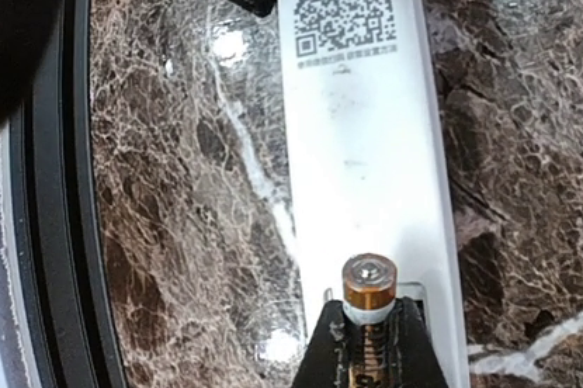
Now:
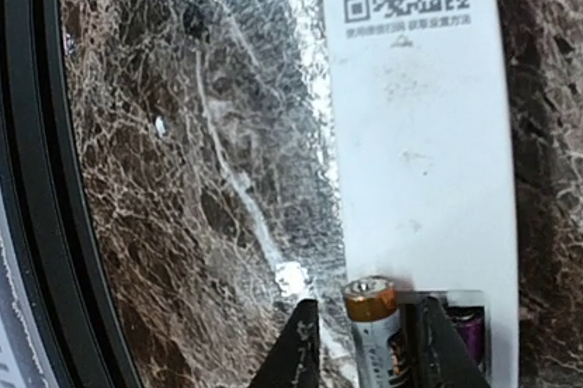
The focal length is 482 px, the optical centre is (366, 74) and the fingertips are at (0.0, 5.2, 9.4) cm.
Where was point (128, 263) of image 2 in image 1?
[121, 198]
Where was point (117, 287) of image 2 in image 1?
[106, 224]
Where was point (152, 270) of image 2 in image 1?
[142, 202]
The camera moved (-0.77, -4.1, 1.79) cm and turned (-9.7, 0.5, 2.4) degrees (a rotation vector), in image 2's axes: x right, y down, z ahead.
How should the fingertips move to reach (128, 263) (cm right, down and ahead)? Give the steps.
In image 1: (121, 198)
Lens distortion: too large to triangulate
Estimated depth ~ 13.7 cm
Right of the camera ~ -7.8 cm
Down from the camera ~ 6.2 cm
Offset = (right, down, depth) - fingertips = (-7.8, 6.2, 13.7) - (0.0, 5.2, 9.4) = (-7.8, 1.0, 4.3) cm
Would the fingertips close on that exact spot? no
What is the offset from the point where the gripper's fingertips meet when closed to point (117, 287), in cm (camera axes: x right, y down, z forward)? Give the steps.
In image 1: (106, 224)
Lens distortion: too large to triangulate
Estimated depth ~ 13.9 cm
Right of the camera ~ -8.5 cm
Down from the camera ~ 7.3 cm
Offset = (right, down, depth) - fingertips = (-8.5, 7.3, 13.9) - (0.0, 5.2, 9.4) = (-8.5, 2.1, 4.5) cm
Would the fingertips close on that exact spot? no
